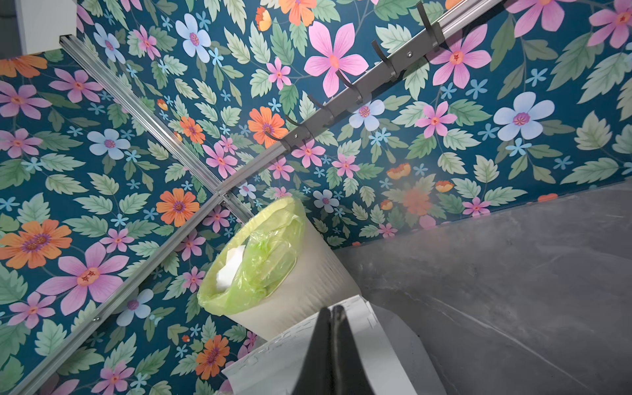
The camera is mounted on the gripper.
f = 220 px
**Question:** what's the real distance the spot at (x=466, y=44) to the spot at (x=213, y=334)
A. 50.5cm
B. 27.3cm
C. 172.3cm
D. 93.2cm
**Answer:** D

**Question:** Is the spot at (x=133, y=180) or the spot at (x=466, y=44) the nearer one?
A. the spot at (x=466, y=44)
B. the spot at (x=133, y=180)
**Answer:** A

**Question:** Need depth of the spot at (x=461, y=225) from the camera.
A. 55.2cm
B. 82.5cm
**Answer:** A

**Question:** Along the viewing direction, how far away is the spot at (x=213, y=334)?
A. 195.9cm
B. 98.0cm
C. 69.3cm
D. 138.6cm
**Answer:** C

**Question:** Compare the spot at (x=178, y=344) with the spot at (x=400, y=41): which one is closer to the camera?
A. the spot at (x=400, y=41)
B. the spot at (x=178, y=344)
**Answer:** A

